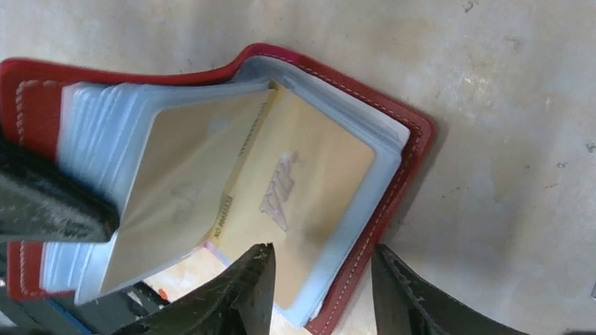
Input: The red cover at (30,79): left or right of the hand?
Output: Left.
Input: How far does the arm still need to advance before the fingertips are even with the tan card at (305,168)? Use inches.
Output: 1.0 inches.
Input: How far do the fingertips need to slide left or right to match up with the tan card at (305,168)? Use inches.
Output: Left by 0.2 inches.
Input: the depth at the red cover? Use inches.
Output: 3.5 inches.
